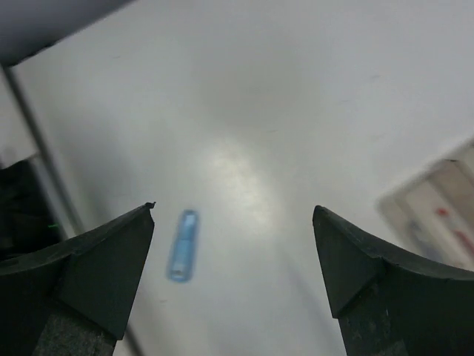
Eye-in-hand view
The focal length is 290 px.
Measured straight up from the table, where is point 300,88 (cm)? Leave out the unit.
0.0
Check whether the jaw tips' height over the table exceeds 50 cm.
no
